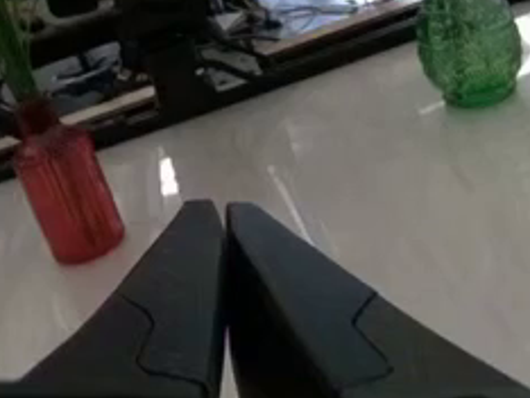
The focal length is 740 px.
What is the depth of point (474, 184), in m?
0.46
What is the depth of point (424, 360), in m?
0.06
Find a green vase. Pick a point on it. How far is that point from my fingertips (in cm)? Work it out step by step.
Where the fingertips would meet: pixel (229, 230), depth ≈ 10.9 cm
Green vase: pixel (469, 41), depth ≈ 53.3 cm
Forward = object depth − fingertip depth = 53.3 − 10.9 = 42.4 cm
Right of the fingertips ≈ 21.6 cm
Down from the fingertips ≈ -6.5 cm
Straight-line distance = √(forward² + right² + down²) = √(42.4² + 21.6² + (-6.5)²) = 48.0 cm
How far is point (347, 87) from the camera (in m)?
0.69
